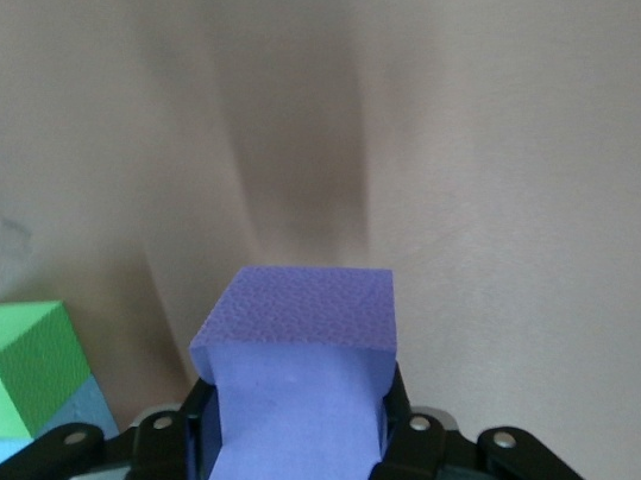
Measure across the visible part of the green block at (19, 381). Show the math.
Real size ≈ 8.5 cm
Endpoints: (19, 303), (19, 436)
Size in pixels = 436 - 303 = 133 px
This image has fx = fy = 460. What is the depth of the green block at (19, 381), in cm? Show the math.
Distance = focal length · real size / size in pixels = 460 · 8.5 / 133 = 29.4 cm
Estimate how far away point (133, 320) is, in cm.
30.5
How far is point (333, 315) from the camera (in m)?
0.140
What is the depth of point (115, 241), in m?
0.283
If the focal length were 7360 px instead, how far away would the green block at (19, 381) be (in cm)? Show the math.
Distance = focal length · real size / size in pixels = 7360 · 8.5 / 133 = 470.4 cm
